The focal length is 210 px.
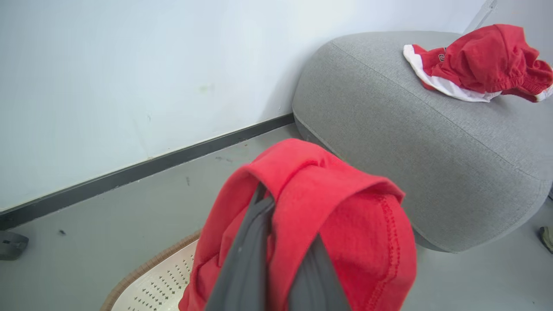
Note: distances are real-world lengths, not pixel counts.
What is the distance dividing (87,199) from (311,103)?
0.585 m

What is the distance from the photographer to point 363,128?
0.470m

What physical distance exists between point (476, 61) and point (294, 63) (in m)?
0.391

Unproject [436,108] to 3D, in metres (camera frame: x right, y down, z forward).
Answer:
(0.299, -0.108, 0.384)

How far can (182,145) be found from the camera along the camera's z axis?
0.535 m

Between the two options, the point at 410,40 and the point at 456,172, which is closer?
the point at 456,172

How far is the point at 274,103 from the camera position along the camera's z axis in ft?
2.117

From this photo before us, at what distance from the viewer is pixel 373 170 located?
0.488 meters

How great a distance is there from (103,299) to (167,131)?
351 millimetres

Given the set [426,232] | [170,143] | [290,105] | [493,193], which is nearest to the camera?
[493,193]

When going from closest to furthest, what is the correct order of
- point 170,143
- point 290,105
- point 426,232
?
1. point 426,232
2. point 170,143
3. point 290,105

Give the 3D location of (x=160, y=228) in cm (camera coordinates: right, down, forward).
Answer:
(-26.4, 14.1, 45.4)

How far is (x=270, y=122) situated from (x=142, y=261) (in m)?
0.506

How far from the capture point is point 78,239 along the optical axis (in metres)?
0.399

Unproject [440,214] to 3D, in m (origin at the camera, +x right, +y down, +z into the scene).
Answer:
(0.328, 0.100, 0.411)

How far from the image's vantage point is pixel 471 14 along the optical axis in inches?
39.77

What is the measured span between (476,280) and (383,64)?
64.1cm

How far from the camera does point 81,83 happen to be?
30.9 centimetres

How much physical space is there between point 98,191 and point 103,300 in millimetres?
235

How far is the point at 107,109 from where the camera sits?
0.362 meters

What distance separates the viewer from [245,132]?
654 millimetres

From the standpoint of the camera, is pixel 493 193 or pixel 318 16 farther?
pixel 318 16
